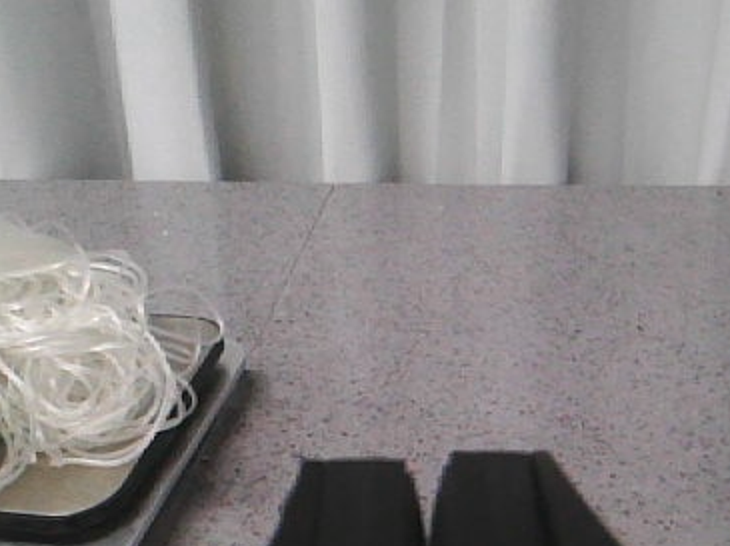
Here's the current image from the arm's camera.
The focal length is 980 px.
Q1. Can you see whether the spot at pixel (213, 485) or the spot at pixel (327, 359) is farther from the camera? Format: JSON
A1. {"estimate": "spot at pixel (327, 359)"}

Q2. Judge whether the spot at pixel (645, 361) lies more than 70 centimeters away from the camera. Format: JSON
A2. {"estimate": false}

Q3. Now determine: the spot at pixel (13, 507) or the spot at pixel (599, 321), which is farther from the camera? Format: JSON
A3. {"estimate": "spot at pixel (599, 321)"}

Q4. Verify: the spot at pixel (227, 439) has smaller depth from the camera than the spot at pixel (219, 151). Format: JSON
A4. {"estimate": true}

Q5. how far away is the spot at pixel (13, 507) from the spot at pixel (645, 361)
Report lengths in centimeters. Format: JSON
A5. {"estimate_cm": 30}

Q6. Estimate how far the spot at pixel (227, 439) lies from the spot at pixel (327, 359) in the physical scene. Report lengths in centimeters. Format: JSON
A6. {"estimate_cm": 8}

